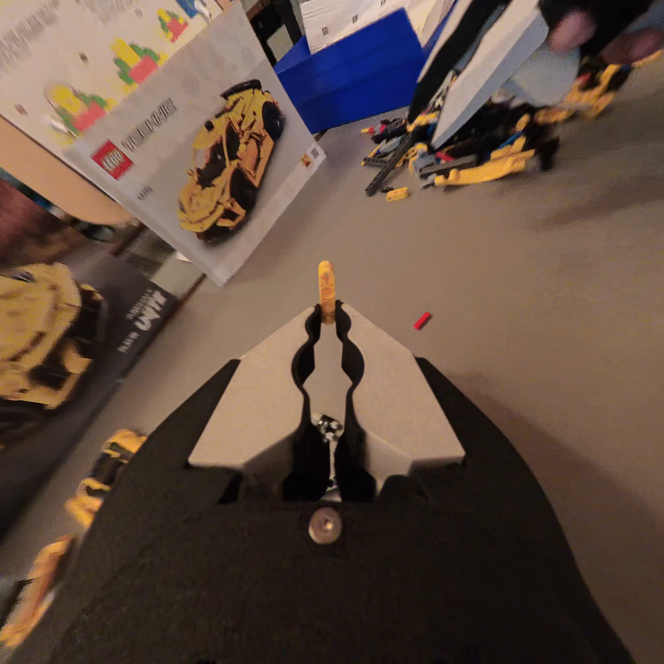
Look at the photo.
Tell me the distance between the camera and the dark box at column 54, row 341.
Answer: Looking through the camera, the dark box at column 54, row 341 is about 32.3 cm away.
Identify whichever of the blue box at column 351, row 82 and the small red pin at column 422, row 320 lies farther from the camera.
Answer: As for the blue box at column 351, row 82 and the small red pin at column 422, row 320, the farther away is the blue box.
Looking at this photo, what's the depth of the grey table at column 503, row 323?
Answer: In camera coordinates, the grey table at column 503, row 323 has a depth of 18.5 cm.
How far off is the surface at column 177, row 104 from whoever took this picture?
Answer: In this image, the depth of the surface at column 177, row 104 is roughly 30.2 cm.
The blue box at column 351, row 82 is how far from the surface at column 540, row 284?
Answer: Between the surface at column 540, row 284 and the blue box at column 351, row 82, the distance is 42.1 cm.
Report the depth value at the surface at column 209, row 461.
Answer: From the lens, the surface at column 209, row 461 is about 6.4 cm away.
depth check: the surface at column 428, row 40 beyond the surface at column 607, row 600?
Answer: Yes
Compute the depth of the surface at column 265, row 331 in camera coordinates.
Answer: Looking through the camera, the surface at column 265, row 331 is about 29.6 cm away.
